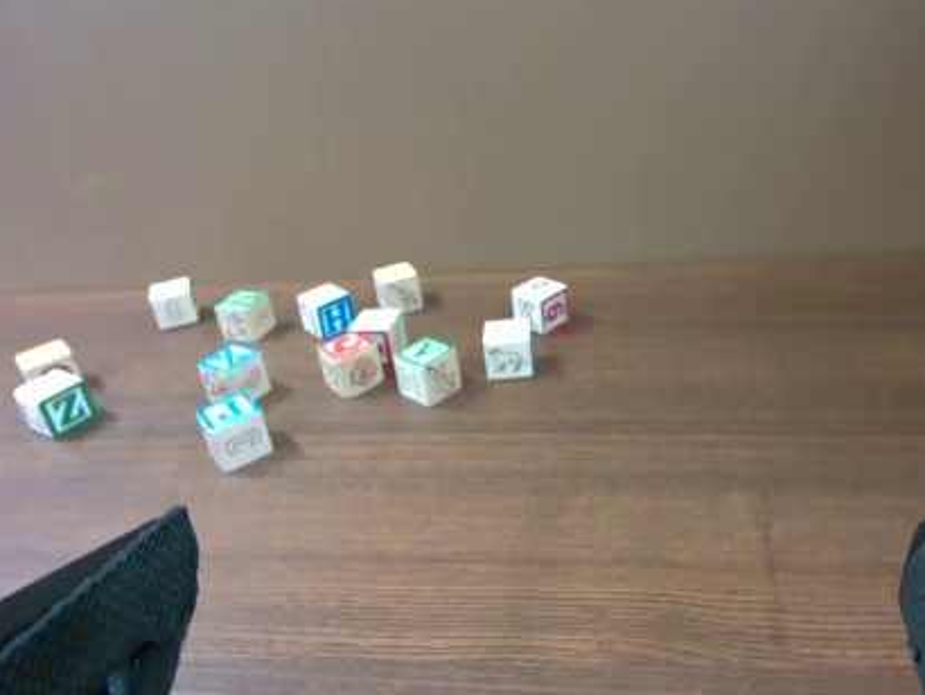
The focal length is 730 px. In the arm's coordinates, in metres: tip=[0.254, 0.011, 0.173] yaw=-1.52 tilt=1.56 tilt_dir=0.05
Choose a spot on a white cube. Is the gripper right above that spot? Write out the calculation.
White cube: at (233, 423)
Where the gripper would land: below the picture
Error right in the picture ≈ -0.194 m
Error up in the picture ≈ 0.265 m
Picture right, in the arm's axes = (cos(yaw), sin(yaw)) = (cos(-1.52), sin(-1.52)) = (0.051, -0.999)
Picture up, in the arm's axes = (-sin(yaw), cos(yaw)) = (0.999, 0.051)
Move = error right * picture right + error up * picture up = -0.194 * (0.051, -0.999) + 0.265 * (0.999, 0.051) = (0.255, 0.207) m
Target = tip + move = (0.254, 0.011) + (0.255, 0.207) = (0.509, 0.218) m
Distance to move = sqrt(0.255^2 + 0.207^2) = 0.328 m
Lined up (within 0.02 m)? 0.328 >= 0.02, so no
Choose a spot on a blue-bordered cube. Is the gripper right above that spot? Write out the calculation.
Blue-bordered cube: at (233, 368)
Where the gripper would land: below the picture
Error right in the picture ≈ -0.218 m
Error up in the picture ≈ 0.324 m
Picture right, in the arm's axes = (cos(yaw), sin(yaw)) = (cos(-1.52), sin(-1.52)) = (0.051, -0.999)
Picture up, in the arm's axes = (-sin(yaw), cos(yaw)) = (0.999, 0.051)
Move = error right * picture right + error up * picture up = -0.218 * (0.051, -0.999) + 0.324 * (0.999, 0.051) = (0.313, 0.234) m
Target = tip + move = (0.254, 0.011) + (0.313, 0.234) = (0.567, 0.245) m
Distance to move = sqrt(0.313^2 + 0.234^2) = 0.391 m
Lined up (within 0.02 m)? 0.391 >= 0.02, so no
